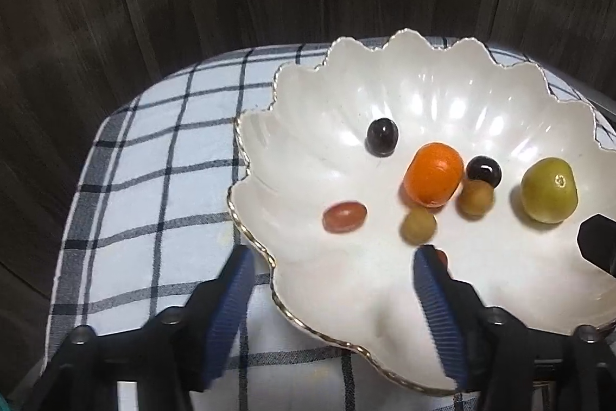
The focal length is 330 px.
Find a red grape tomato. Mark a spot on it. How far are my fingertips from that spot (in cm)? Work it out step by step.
Where the fingertips would meet: at (331, 253), depth ≈ 13.1 cm
Red grape tomato: at (344, 216), depth ≈ 21.3 cm
Forward = object depth - fingertip depth = 21.3 - 13.1 = 8.2 cm
Right of the fingertips ≈ 0.8 cm
Down from the fingertips ≈ -0.2 cm
Straight-line distance = sqrt(forward^2 + right^2 + down^2) = sqrt(8.2^2 + 0.8^2 + (-0.2)^2) = 8.2 cm
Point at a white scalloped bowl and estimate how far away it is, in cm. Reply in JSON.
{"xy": [446, 90], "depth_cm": 28.7}
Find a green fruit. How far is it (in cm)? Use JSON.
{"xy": [550, 189], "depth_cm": 19.5}
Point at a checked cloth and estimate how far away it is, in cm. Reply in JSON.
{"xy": [164, 177], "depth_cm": 25.5}
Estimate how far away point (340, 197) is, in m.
0.24
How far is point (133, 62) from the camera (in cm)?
42.0
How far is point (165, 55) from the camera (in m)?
0.46
